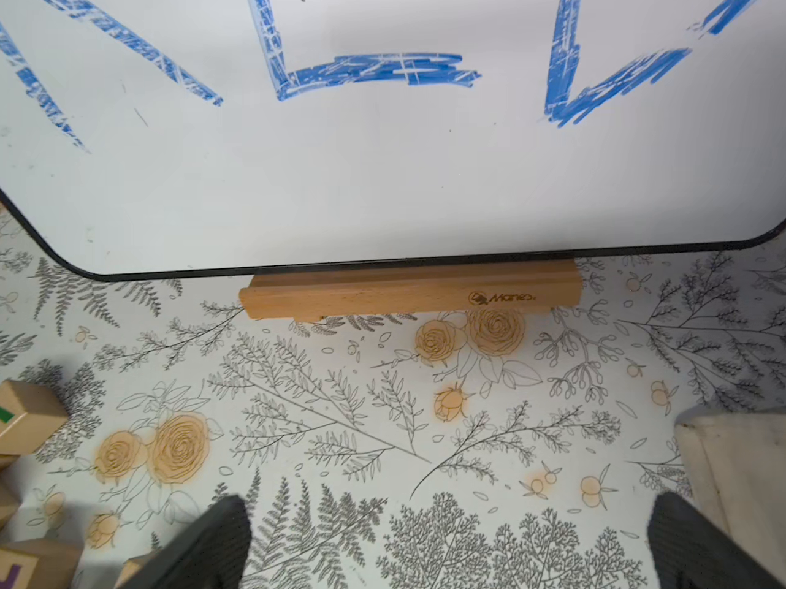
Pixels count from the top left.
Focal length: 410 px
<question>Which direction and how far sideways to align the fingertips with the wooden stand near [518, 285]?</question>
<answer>3.9 cm to the right.</answer>
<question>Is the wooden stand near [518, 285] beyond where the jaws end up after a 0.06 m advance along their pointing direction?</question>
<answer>Yes.</answer>
